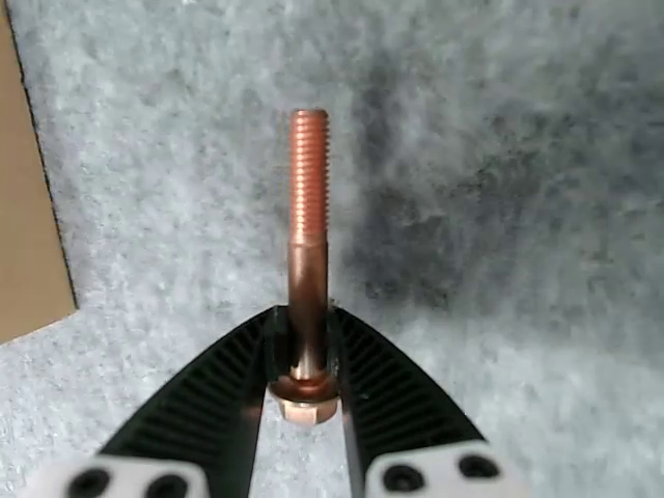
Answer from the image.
Q: Need depth of the copper bolt at (308, 239) from the camera. Answer in metres.
A: Roughly 0.113 metres
Q: Using depth, how far is the surface at (280, 472) from the copper bolt at (308, 239)? Answer in metres.
A: Roughly 0.123 metres
Q: The surface at (134, 473) and the surface at (409, 99): how much farther off is the second one? Answer in metres.
A: Roughly 0.045 metres
Q: Which of these is closer to the viewer: the surface at (280, 472) or the surface at (474, 392)?
A: The surface at (474, 392)
Q: which is nearer, the surface at (630, 189) or the surface at (276, 133)
A: The surface at (630, 189)
Q: What depth does the camera see the surface at (417, 82) at? Answer in metres.
A: Roughly 0.114 metres
Q: What's the 3D distance the surface at (474, 392) to the surface at (409, 99)? Answer in metres.
A: Roughly 0.080 metres
